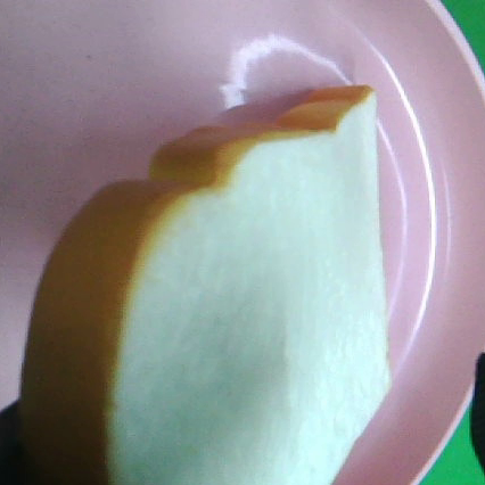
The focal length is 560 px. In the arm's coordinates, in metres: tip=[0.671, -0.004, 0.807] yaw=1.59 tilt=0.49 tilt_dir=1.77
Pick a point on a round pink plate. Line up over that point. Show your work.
Round pink plate: at (56, 96)
Where the gripper would land: (287, 395)
Gap right in the image ≈ -0.034 m
Gap up in the image ≈ 0.060 m
Image right, in the arm's axes = (cos(yaw), sin(yaw)) = (cos(1.59), sin(1.59)) = (-0.019, 1.000)
Image up, in the arm's axes = (-sin(yaw), cos(yaw)) = (-1.000, -0.019)
Move = gap right × image right + gap up × image up = -0.034 × (-0.019, 1.000) + 0.060 × (-1.000, -0.019) = (-0.059, -0.035) m
Target = tip + move = (0.671, -0.004) + (-0.059, -0.035) = (0.612, -0.039) m
Length of the move = √((-0.059)² + (-0.035)²) = 0.069 m
Already lined up (within 0.02 m)? 0.069 ≥ 0.02, so no
